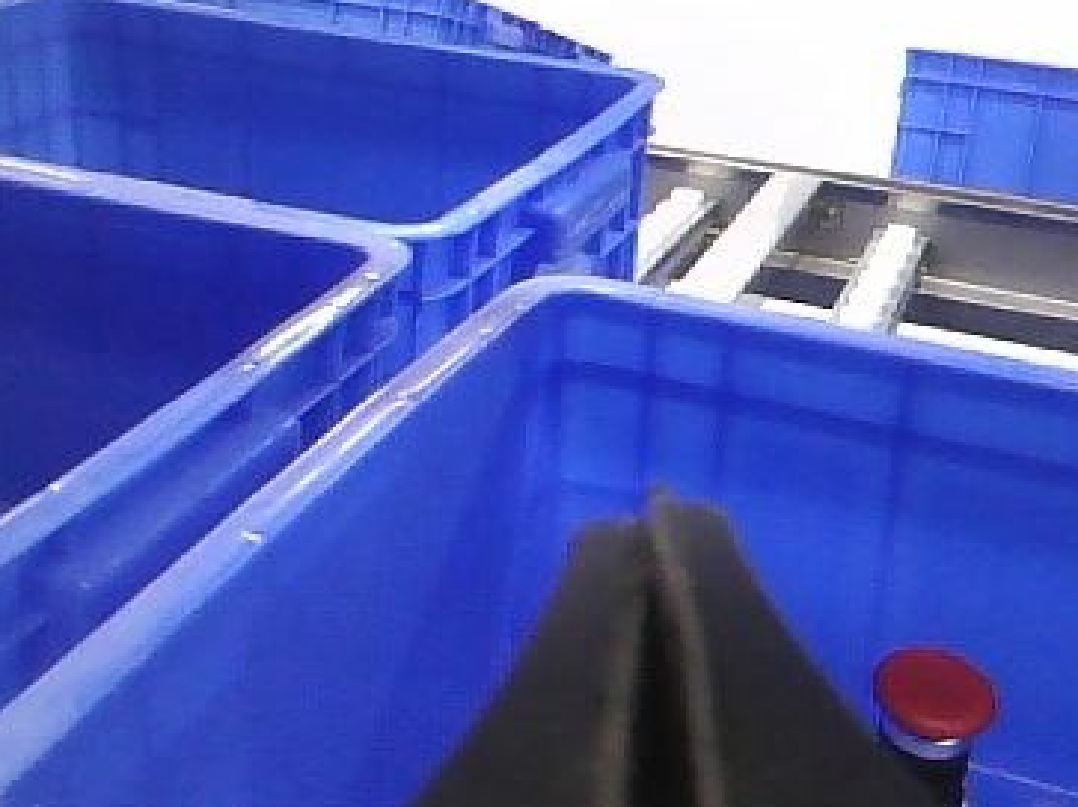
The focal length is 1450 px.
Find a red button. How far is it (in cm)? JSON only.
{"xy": [933, 689], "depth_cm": 44.0}
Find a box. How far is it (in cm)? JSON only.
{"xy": [49, 369], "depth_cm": 58.8}
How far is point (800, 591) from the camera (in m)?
0.512
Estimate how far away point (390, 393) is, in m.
0.428
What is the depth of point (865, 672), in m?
0.513
